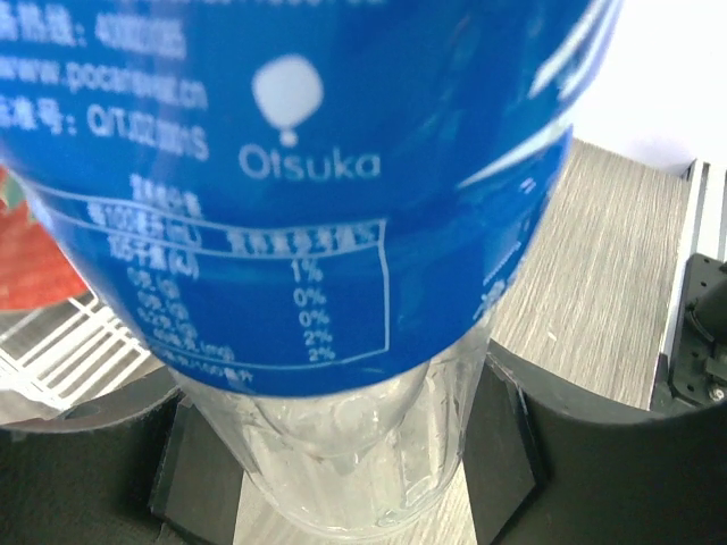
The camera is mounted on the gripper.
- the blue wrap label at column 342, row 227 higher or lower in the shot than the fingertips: higher
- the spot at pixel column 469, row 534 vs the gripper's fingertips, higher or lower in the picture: lower
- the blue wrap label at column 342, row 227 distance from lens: 57 mm
